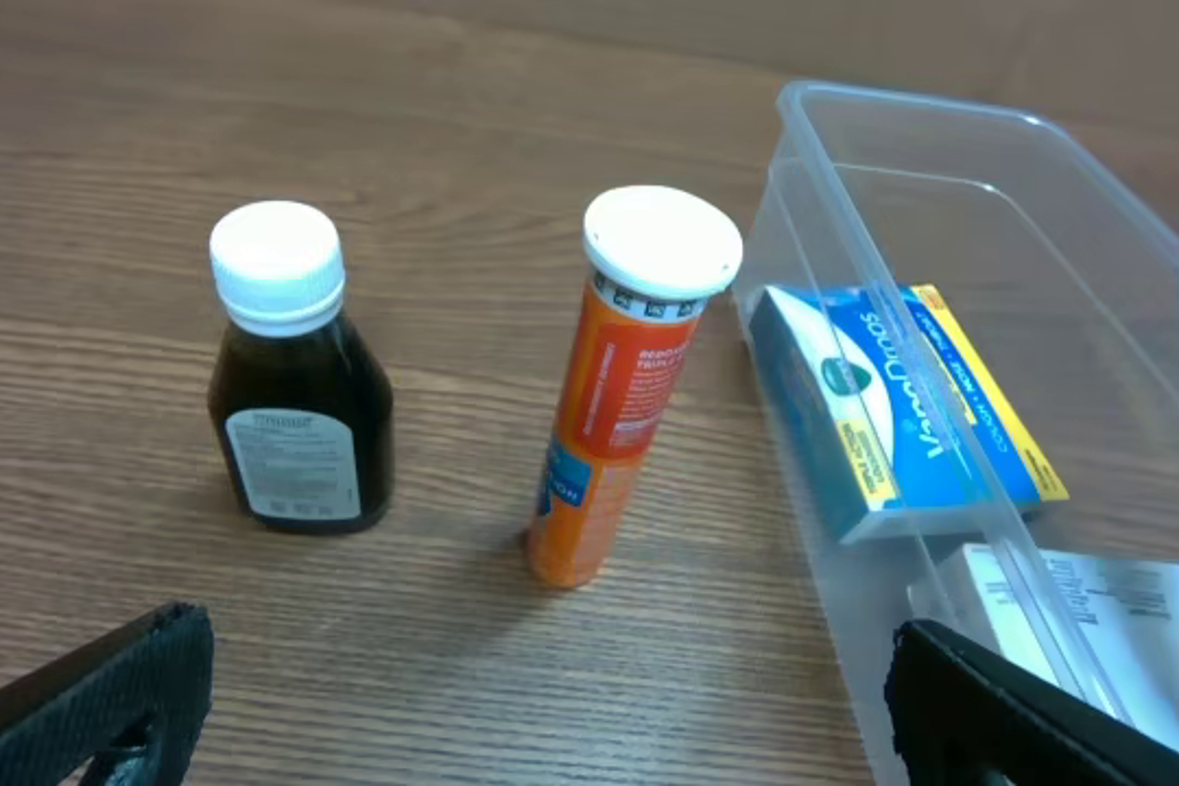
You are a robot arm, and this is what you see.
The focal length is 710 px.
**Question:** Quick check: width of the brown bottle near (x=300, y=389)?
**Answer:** 1.7 inches.

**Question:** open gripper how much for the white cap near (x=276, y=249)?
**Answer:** 1.1 inches.

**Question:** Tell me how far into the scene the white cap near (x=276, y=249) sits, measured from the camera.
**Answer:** 6.5 inches.

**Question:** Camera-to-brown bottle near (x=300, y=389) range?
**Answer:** 7.3 inches.

